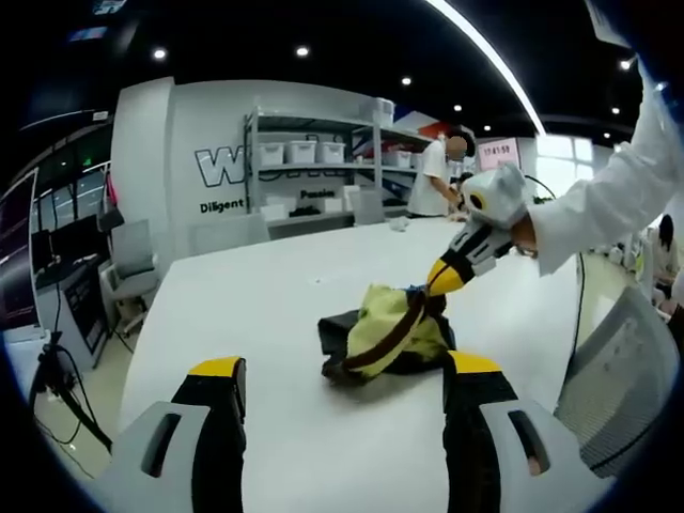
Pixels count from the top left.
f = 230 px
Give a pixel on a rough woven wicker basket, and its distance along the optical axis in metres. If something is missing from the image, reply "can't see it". can't see it
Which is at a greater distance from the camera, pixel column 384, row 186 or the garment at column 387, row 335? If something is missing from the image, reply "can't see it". Pixel column 384, row 186.
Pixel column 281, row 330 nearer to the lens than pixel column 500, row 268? Yes.
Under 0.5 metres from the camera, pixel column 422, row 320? Yes.
